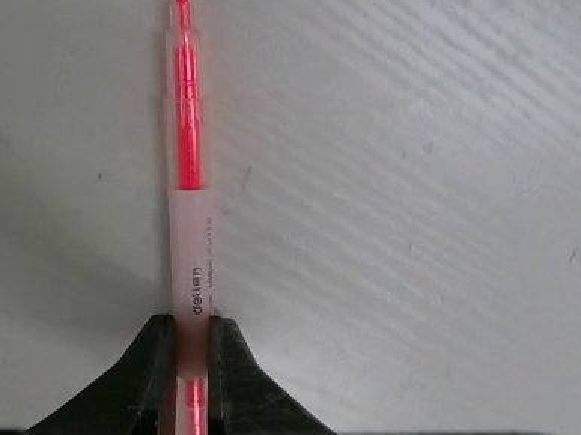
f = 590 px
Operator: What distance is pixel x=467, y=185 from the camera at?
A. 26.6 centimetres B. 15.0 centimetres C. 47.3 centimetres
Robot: B
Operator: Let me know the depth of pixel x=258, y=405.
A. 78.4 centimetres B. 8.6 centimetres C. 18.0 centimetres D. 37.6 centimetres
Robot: B
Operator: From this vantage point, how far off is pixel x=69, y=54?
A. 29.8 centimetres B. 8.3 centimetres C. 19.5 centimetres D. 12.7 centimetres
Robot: D
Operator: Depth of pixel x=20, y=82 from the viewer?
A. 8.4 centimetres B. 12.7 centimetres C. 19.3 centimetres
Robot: B
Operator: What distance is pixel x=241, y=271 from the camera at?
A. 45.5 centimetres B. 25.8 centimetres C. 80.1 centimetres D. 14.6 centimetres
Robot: D
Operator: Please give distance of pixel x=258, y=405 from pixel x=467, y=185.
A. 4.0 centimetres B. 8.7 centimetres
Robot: B
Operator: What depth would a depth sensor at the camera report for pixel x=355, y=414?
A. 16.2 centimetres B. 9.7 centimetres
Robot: A
